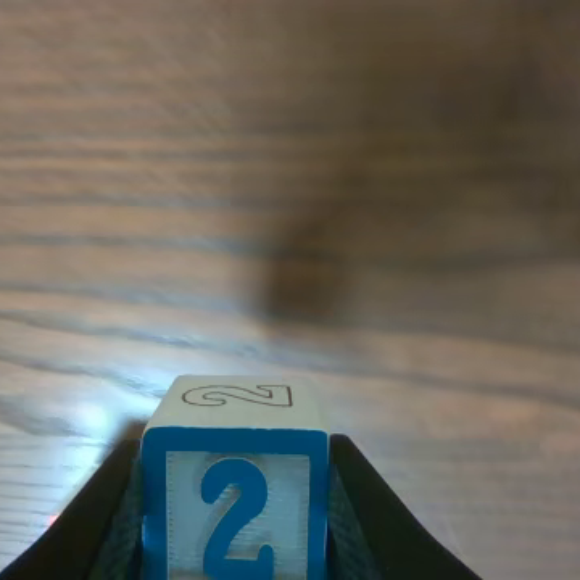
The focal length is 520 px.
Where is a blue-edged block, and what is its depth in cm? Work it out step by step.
Location: (236, 421)
Edges: (144, 478), (327, 478)
Size in the image = 327 - 144 = 183 px
True size ≈ 2.8 cm
Depth = focal length * true size / size in the image = 520 * 2.8 / 183 = 8.0 cm
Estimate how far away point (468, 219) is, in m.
0.142
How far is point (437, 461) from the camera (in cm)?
15.1
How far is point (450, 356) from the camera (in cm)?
14.7
